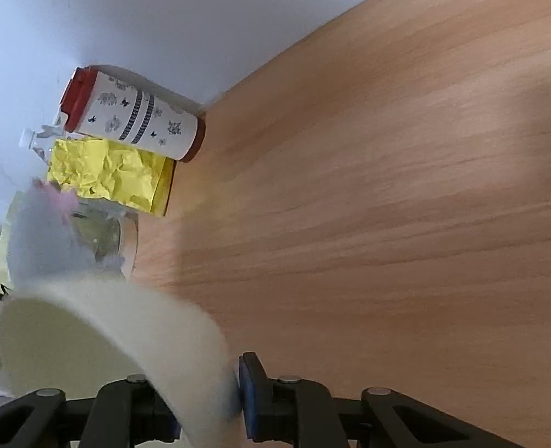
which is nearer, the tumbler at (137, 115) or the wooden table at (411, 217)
the wooden table
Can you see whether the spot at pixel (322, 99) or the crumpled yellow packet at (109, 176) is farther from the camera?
the crumpled yellow packet at (109, 176)
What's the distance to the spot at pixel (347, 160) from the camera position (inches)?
12.4 inches
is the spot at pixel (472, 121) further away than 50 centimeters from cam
no
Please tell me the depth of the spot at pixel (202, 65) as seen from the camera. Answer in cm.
46.3 centimeters
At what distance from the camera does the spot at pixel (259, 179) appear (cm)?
40.7 centimeters
